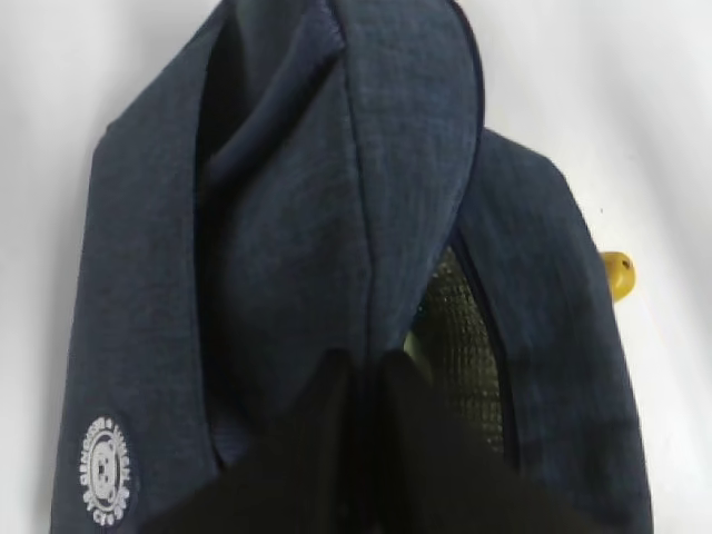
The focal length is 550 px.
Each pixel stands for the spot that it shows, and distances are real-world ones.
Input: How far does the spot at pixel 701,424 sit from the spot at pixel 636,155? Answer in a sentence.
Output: A straight line from the spot at pixel 636,155 to the spot at pixel 701,424 would be 22.4 centimetres long.
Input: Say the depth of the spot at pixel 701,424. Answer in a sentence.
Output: From the lens, the spot at pixel 701,424 is about 44.2 centimetres away.
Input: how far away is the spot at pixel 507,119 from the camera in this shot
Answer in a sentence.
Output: Looking through the camera, the spot at pixel 507,119 is about 42.0 centimetres away.
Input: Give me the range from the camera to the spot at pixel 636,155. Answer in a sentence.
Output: Looking through the camera, the spot at pixel 636,155 is about 46.4 centimetres away.
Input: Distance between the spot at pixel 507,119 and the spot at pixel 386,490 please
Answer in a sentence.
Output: A string stretched from the spot at pixel 507,119 to the spot at pixel 386,490 would measure 37.2 centimetres.
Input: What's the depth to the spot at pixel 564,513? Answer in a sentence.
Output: In camera coordinates, the spot at pixel 564,513 has a depth of 6.3 centimetres.
